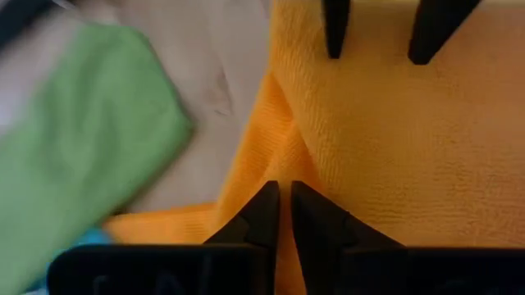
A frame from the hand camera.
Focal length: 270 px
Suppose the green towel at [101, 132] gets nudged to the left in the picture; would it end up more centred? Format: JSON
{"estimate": "no"}

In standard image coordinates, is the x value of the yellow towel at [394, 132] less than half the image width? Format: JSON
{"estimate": "no"}

